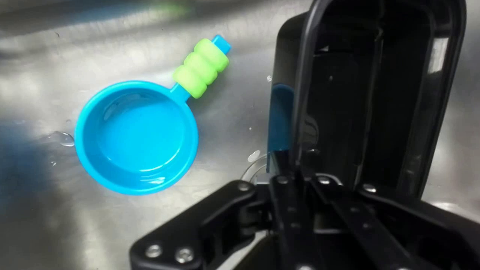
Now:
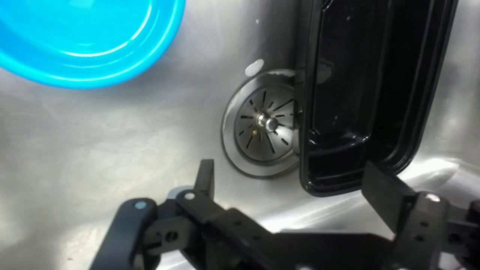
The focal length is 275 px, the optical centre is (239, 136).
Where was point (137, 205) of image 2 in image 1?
on the gripper
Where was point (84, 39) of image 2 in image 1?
[149, 161]
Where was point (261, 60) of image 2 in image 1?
[258, 151]
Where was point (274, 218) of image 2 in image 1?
hidden
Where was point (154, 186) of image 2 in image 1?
hidden
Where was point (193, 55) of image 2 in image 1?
[211, 156]
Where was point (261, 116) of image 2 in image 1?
hidden
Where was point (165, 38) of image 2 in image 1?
[190, 159]
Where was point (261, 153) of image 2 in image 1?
hidden
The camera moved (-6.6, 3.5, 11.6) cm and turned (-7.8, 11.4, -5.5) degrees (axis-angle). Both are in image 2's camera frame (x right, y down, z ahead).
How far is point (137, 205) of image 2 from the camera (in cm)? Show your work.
Same point in image 1: it moves with the camera, so can't triangulate
Depth by eye ≈ 10.5 cm
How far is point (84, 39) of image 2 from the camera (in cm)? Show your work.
Same point in image 1: (149, 161)
Lens distortion: small
Corrected for the turn = (149, 161) rotated by (7.8, -11.4, 5.5) degrees = (83, 112)
Shift in y = 112 − 39 = 73 px
Pixels from centre = 112 − 136 = -24 px
Depth = (focal length × move down − pixels from centre × move ahead) ÷ shift = (275 × 3.5 − (-24) × 11.6) ÷ 73 = (962.5 − (-278.4)) ÷ 73 = 1240.9 ÷ 73 = 17.0 cm
